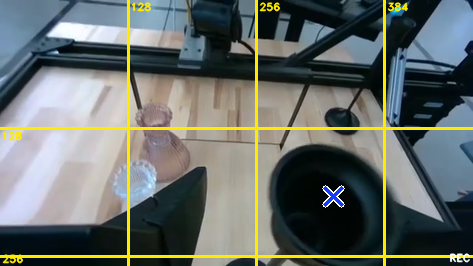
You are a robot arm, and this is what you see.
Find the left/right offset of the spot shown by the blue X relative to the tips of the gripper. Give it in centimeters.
2.4 centimeters right to line up with the spot shown by the blue X.
